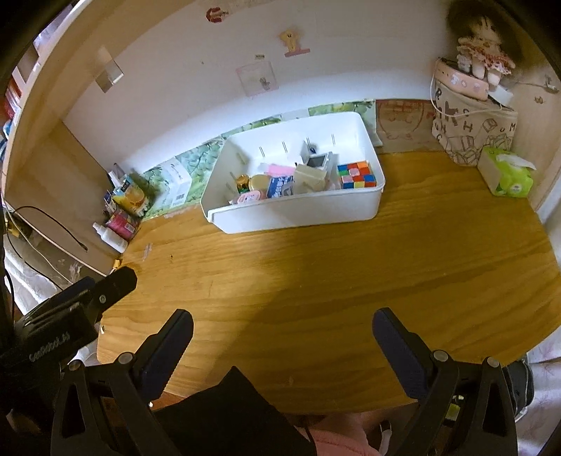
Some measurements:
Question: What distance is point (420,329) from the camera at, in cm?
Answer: The camera is 23.9 cm from point (420,329).

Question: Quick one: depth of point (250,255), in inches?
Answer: Approximately 15.0 in.

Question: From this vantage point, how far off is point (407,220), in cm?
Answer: Maybe 32.3 cm.

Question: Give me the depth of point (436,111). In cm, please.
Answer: Roughly 33.3 cm.

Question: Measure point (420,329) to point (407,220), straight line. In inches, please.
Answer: They're about 7.1 in apart.

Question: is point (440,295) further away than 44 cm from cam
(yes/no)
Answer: No

